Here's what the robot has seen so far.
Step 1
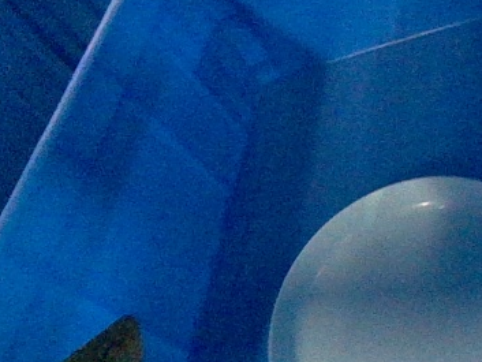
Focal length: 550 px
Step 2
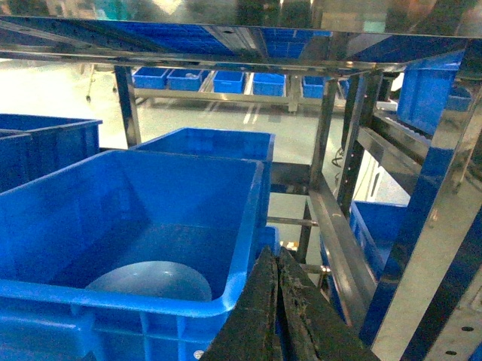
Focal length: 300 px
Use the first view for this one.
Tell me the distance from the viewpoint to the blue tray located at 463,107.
It's about 15.5 in away.
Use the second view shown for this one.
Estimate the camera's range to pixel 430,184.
Its depth is about 9.8 in.
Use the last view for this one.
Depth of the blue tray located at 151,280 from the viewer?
I'd estimate 19.0 in.
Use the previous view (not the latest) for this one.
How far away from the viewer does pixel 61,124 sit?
13.8 in, roughly.
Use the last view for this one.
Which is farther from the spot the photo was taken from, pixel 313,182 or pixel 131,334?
Pixel 313,182 is further.
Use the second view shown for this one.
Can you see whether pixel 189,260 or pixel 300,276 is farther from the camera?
Pixel 189,260 is further away.
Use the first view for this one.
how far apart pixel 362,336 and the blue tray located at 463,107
Around 7.5 in.
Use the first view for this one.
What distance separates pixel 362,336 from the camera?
The depth is 13.1 in.
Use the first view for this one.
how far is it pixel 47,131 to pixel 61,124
Around 0.4 in.
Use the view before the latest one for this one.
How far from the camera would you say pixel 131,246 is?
Pixel 131,246 sits about 14.7 in away.
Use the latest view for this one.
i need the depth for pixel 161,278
Around 19.3 in.
